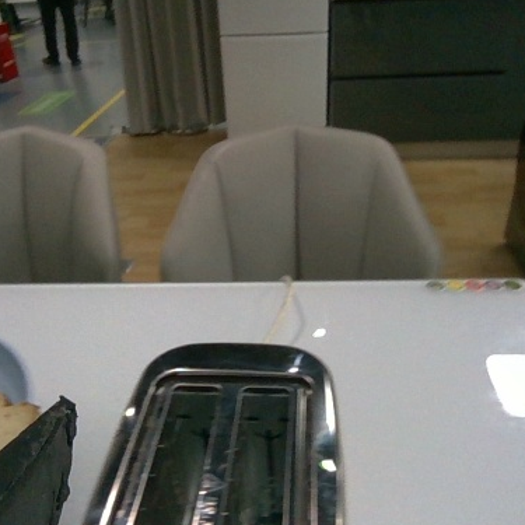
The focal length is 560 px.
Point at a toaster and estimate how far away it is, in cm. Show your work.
Position in the image: (214, 513)
Edge pixels: (100, 477), (340, 477)
Span in pixels = 340 - 100 = 240 px
Physical span: about 15.3 cm
Depth = focal length * physical span / span in pixels = 560 * 15.3 / 240 = 35.7 cm
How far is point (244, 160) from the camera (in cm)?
103.6
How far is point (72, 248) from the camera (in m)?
1.088
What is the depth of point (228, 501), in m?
0.345
